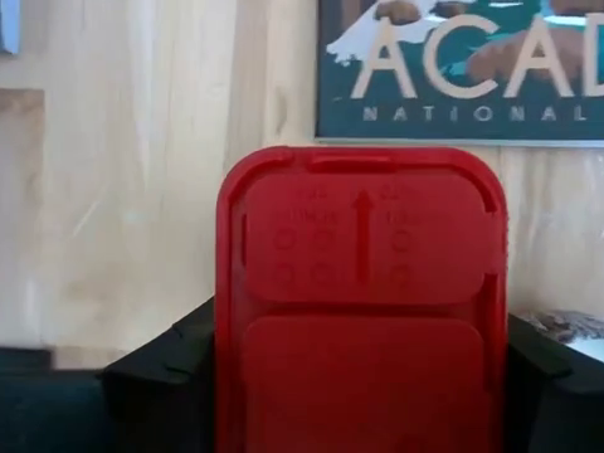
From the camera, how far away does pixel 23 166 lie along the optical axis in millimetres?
153

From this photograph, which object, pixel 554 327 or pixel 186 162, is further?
pixel 186 162

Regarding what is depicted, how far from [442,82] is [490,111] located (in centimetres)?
1.9

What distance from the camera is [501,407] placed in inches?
2.50

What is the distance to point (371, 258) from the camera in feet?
0.226

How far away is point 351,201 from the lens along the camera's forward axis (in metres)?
0.069

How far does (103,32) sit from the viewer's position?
0.151 m

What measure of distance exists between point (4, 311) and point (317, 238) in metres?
0.150

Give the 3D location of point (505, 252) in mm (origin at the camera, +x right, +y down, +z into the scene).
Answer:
(35, 4, 71)

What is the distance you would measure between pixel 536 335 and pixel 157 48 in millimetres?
150

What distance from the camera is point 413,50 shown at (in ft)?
0.466

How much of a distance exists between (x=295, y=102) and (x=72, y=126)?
3.36 inches

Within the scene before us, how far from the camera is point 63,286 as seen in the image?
153 mm

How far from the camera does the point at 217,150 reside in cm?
15.0

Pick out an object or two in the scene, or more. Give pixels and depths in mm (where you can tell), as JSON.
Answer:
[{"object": "flat picture book", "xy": [502, 63], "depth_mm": 140}, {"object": "white ball", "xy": [589, 345]}, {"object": "red square tin", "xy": [363, 296], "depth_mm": 69}]

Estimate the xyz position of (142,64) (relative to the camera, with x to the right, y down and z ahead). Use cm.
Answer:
(-6.0, -6.1, 15.1)

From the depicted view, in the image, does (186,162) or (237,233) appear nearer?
(237,233)
